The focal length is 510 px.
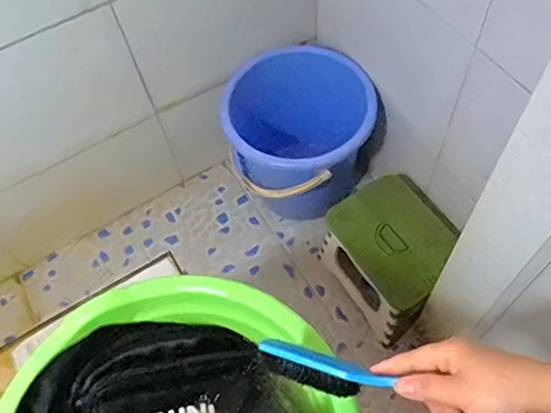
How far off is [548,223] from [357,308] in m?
0.597

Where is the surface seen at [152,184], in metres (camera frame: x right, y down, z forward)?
(-0.306, -0.056, 1.274)

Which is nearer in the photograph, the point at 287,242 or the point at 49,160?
the point at 49,160

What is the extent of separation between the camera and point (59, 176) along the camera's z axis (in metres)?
1.154

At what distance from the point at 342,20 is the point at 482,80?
368 millimetres

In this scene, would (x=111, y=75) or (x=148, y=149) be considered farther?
(x=148, y=149)

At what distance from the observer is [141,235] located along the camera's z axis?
1.265 metres

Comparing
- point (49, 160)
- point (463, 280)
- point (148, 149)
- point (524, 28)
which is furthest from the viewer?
point (148, 149)

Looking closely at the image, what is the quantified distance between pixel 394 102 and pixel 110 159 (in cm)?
65.7

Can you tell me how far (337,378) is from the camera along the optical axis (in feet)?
1.471

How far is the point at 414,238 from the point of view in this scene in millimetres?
1008

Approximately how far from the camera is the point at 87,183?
1.202m

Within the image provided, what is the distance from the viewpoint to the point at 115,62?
3.274ft

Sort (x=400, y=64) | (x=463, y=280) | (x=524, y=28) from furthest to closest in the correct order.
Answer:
1. (x=400, y=64)
2. (x=463, y=280)
3. (x=524, y=28)

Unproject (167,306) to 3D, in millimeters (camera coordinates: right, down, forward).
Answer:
(-129, 119, 609)

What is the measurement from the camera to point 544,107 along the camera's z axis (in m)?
0.476

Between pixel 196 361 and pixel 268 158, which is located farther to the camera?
pixel 268 158

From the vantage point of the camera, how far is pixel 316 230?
1.235 meters

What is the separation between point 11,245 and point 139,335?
28.09 inches

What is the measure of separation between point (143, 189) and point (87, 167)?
0.484 feet

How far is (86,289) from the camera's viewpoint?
4.008ft

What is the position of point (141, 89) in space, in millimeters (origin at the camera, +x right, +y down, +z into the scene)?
(-277, -240, 1054)

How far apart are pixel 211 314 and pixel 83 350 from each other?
5.91 inches
